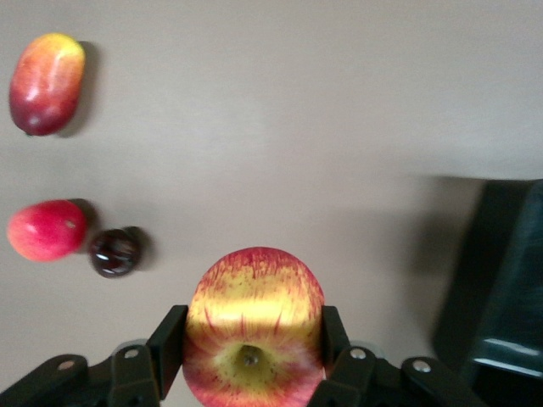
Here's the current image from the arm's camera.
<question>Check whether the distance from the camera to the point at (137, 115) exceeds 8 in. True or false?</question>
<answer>true</answer>
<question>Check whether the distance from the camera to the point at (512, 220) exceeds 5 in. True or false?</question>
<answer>true</answer>
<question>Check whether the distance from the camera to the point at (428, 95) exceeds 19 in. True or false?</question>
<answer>false</answer>
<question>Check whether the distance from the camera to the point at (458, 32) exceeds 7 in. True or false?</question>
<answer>true</answer>
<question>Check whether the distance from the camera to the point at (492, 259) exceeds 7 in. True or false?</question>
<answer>true</answer>
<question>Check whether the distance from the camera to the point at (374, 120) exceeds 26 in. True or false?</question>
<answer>false</answer>
